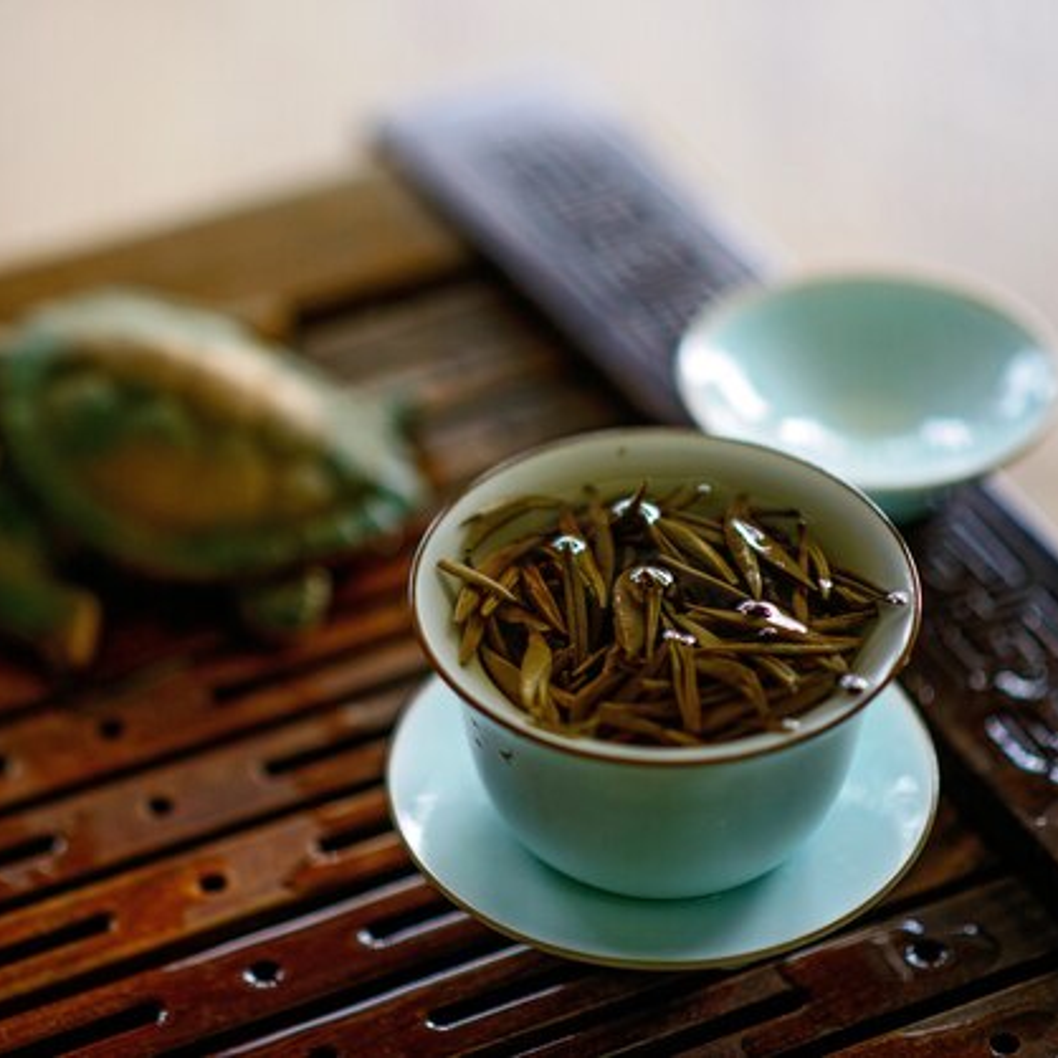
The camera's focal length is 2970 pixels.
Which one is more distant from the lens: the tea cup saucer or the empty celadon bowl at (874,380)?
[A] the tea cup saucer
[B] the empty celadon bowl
[B]
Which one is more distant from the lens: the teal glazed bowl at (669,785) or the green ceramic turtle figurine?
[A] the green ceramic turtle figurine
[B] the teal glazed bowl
[A]
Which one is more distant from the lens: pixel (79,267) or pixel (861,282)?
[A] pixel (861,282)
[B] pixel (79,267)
[B]
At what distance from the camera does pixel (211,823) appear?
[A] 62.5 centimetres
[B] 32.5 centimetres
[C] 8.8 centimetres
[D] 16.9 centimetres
[A]
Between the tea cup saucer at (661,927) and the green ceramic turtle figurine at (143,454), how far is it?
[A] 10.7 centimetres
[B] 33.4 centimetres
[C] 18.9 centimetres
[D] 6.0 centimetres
[C]
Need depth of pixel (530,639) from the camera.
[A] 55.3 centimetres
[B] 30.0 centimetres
[A]
